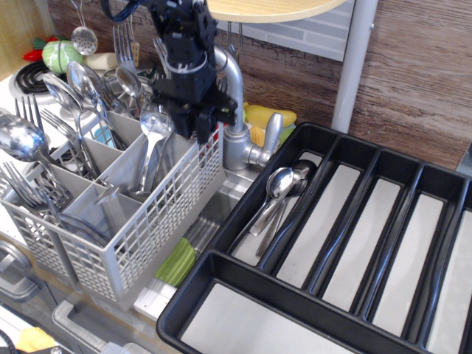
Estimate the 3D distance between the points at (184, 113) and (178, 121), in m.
0.01
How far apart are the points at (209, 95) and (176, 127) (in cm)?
6.1
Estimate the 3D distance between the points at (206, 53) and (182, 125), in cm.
9.5
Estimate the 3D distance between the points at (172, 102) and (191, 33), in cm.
9.8
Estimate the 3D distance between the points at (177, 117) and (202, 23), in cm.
12.4
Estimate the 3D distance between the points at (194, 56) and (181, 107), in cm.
8.0
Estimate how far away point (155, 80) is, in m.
0.48
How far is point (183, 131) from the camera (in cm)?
50.7
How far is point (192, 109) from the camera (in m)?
0.48
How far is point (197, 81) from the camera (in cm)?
43.7
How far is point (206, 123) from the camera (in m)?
0.47
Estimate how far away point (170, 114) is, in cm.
48.6
